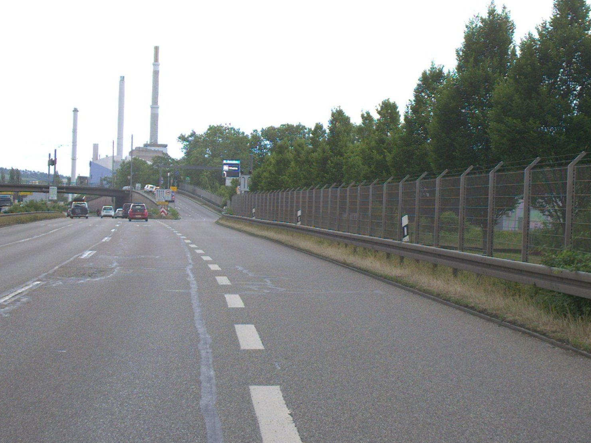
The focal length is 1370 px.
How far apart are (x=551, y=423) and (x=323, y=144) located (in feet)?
225

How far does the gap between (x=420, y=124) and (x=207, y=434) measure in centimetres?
3779

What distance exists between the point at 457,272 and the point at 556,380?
14067 millimetres

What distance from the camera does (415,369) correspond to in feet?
42.4

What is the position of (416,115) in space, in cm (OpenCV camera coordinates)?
(407, -358, 4621)

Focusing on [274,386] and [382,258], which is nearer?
[274,386]

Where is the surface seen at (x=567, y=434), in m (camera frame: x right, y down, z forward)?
(1.82, 1.42, 9.22)

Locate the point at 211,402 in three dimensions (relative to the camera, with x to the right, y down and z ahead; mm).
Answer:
(-654, 1395, 10615)

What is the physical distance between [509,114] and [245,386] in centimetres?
2002

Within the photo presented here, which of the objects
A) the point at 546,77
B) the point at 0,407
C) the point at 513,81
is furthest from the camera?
the point at 513,81

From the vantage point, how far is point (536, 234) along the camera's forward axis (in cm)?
2225

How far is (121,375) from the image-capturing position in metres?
12.0

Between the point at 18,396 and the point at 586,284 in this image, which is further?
the point at 586,284

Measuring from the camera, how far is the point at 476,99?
37.9m

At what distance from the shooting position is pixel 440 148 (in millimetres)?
38573

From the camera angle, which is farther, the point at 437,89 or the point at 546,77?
the point at 437,89

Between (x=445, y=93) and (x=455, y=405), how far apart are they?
3643 centimetres

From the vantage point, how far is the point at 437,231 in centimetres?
3145

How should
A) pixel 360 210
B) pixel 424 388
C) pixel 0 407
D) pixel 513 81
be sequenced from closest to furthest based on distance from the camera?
pixel 0 407
pixel 424 388
pixel 513 81
pixel 360 210

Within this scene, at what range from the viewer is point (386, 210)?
1558 inches

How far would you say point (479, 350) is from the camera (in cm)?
1475

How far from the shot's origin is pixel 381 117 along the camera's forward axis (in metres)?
62.5

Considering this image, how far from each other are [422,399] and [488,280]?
12.5m
